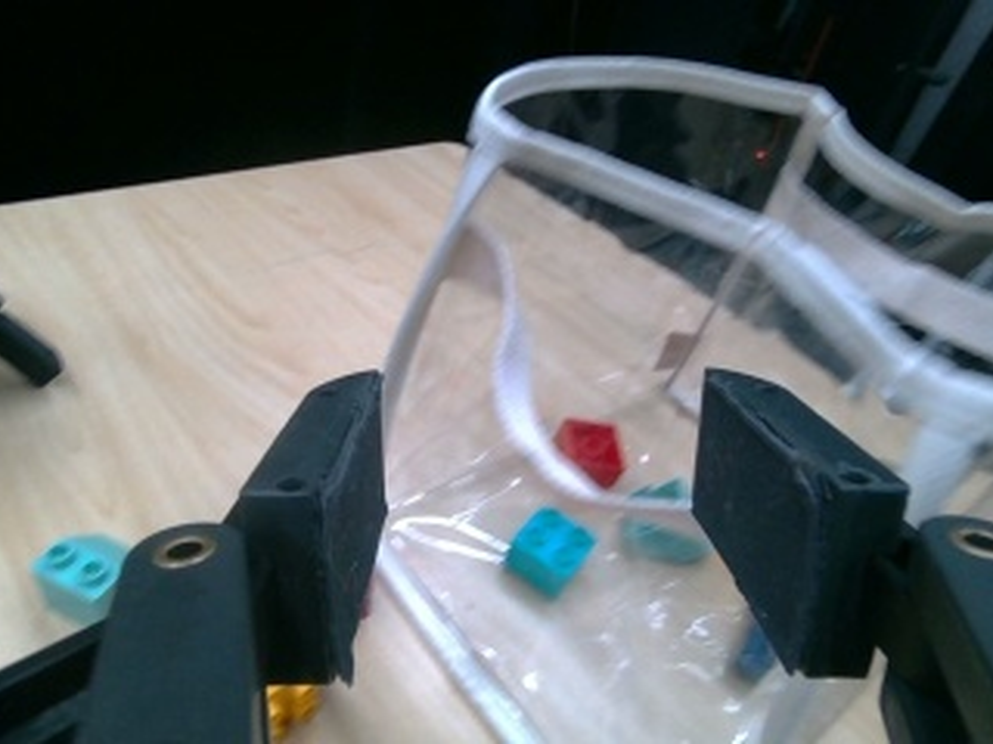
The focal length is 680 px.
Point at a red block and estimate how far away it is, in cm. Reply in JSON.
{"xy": [584, 438], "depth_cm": 37.0}
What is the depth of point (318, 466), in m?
0.074
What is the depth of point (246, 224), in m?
0.534
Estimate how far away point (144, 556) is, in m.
0.064
